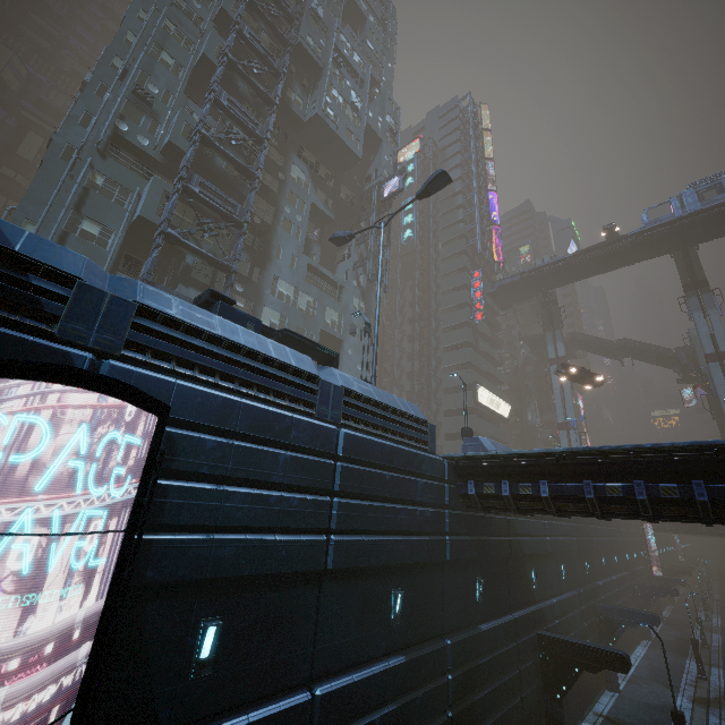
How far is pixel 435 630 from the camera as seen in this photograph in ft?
39.8

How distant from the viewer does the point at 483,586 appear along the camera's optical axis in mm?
14844

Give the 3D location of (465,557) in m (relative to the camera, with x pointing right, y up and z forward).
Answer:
(3.97, -7.58, 14.05)

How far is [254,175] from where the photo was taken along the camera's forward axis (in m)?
25.6

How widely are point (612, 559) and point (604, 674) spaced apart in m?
11.7

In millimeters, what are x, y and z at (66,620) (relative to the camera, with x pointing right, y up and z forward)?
(-4501, -3916, 5508)

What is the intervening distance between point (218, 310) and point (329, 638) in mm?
9487

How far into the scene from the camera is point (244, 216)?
24219 mm

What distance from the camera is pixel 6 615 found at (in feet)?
16.7

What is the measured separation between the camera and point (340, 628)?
30.4 feet

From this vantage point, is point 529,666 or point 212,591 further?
point 529,666

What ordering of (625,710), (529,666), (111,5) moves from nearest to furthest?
(529,666)
(625,710)
(111,5)

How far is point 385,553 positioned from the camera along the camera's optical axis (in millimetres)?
10766

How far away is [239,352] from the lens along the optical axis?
29.6ft

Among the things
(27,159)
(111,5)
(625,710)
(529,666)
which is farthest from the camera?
(111,5)

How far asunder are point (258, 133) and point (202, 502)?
28.0 meters

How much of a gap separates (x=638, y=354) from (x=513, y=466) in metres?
55.6

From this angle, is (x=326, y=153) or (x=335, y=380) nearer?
(x=335, y=380)

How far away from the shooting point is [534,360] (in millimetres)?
70312

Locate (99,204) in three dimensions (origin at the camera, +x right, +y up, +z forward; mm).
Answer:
(-14531, 8719, 20000)

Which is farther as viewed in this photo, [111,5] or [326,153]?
[111,5]

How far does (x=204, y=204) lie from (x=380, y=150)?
25.4 meters

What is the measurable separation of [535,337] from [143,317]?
60976 mm
